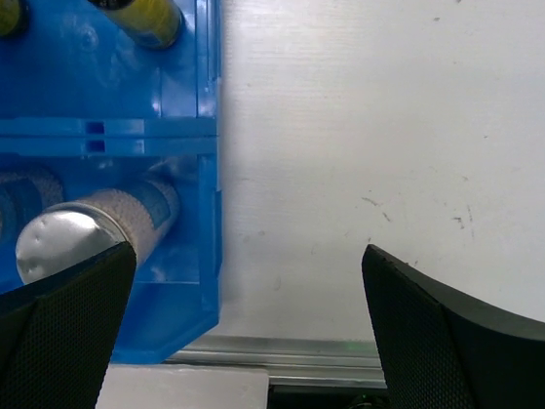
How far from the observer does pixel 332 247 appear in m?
0.359

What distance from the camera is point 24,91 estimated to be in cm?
32.0

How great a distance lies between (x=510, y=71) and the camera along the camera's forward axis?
0.332 m

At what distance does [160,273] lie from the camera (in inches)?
13.99

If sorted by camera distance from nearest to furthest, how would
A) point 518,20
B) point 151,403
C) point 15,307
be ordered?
point 15,307 → point 518,20 → point 151,403

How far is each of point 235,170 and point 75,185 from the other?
14.5 cm

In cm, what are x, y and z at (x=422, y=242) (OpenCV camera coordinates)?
(14.1, 3.6, 36.0)

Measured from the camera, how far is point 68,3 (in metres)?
0.308

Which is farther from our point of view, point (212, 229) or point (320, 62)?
point (320, 62)

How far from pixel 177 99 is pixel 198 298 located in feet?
0.564

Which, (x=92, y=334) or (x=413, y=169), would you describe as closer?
(x=92, y=334)

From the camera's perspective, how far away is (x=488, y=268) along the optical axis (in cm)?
36.7

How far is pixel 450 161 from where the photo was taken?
346mm

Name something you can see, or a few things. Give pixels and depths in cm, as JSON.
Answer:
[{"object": "white table", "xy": [390, 117], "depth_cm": 33.7}]

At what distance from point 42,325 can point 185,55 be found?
0.278 m

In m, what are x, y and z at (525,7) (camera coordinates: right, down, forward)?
(0.210, -0.164, 0.322)

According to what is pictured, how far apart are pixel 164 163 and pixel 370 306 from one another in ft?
0.813

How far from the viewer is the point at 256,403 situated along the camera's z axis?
384 mm
